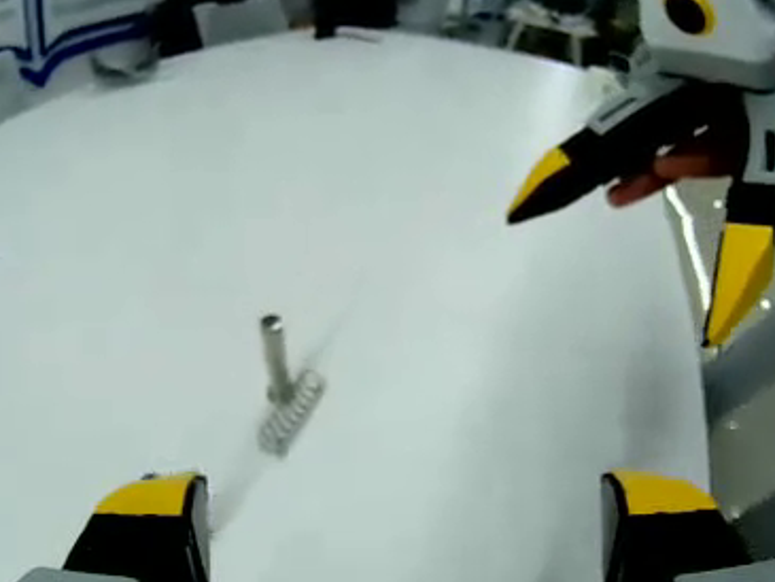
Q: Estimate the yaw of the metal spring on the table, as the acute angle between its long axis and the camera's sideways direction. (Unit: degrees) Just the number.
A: 69
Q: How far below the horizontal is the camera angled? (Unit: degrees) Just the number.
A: 40
